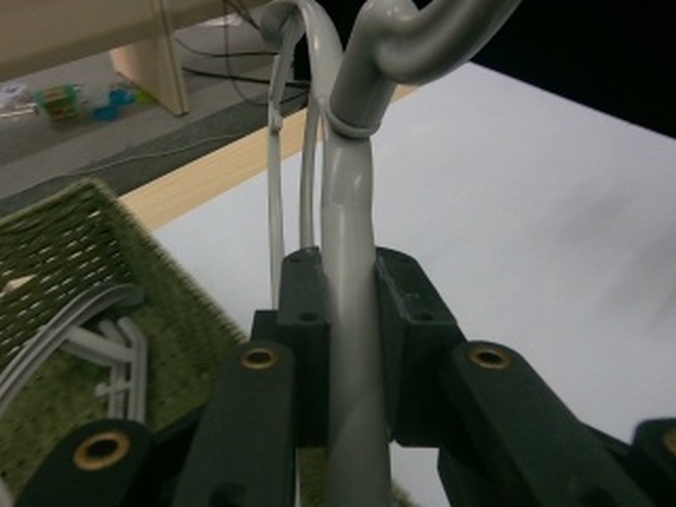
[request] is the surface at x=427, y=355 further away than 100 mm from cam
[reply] no
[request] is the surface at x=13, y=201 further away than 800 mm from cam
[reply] yes
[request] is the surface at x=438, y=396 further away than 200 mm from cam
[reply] no
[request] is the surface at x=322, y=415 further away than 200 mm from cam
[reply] no
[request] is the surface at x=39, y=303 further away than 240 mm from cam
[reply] yes
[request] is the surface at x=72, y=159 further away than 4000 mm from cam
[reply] no
